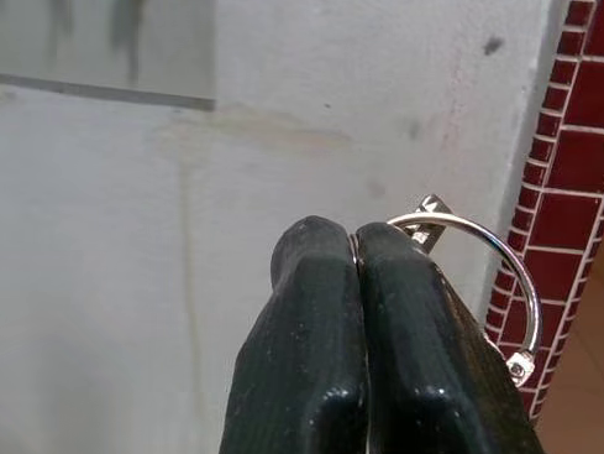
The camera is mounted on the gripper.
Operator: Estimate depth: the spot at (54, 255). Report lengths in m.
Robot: 0.56 m.
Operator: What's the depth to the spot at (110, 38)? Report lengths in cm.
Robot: 43 cm.
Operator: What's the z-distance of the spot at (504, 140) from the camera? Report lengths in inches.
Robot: 17 in.
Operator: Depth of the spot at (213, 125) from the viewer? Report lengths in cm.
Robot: 46 cm.
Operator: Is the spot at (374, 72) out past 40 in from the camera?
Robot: Nope.
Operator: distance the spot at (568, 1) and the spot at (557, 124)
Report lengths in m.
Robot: 0.09 m.
